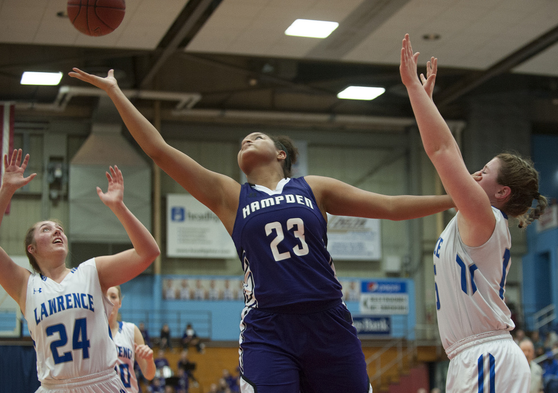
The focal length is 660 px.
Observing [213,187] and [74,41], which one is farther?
[74,41]

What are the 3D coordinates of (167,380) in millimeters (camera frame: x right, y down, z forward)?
(-2783, 4601, 16422)

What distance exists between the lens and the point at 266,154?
11.4 ft

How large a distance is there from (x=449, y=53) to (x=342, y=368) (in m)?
16.0

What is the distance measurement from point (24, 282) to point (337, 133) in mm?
20071

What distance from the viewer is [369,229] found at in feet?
75.3

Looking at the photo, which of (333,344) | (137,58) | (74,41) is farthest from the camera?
(137,58)

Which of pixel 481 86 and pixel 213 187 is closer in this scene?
pixel 213 187

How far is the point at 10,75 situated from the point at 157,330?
889cm

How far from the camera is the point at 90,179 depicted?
20.5m

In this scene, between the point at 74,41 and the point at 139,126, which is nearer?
the point at 139,126

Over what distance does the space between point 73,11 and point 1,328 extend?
1437cm

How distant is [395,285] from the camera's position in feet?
74.1

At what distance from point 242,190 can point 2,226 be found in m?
18.5

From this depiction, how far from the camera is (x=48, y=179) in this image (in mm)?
20516

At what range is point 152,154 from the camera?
10.5 feet

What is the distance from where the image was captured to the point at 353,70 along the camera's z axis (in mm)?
20562

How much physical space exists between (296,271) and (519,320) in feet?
65.6

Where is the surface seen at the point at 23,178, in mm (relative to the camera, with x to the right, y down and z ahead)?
(-1566, -109, 4016)

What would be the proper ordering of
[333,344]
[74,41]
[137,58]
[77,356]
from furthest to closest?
[137,58], [74,41], [77,356], [333,344]

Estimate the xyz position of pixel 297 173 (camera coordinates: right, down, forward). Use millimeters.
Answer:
(629, -800, 22375)

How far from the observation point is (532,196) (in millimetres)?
3289

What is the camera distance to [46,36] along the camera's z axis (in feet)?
52.0
